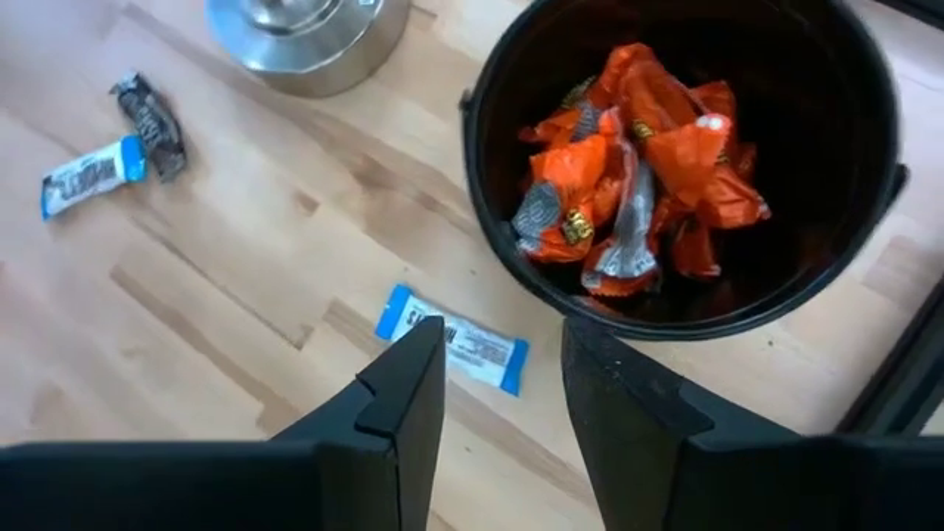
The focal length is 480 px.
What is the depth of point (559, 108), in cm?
24.3
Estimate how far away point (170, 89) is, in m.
0.344
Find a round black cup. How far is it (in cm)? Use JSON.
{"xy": [788, 49], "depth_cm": 19.0}
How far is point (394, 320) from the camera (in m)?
0.291
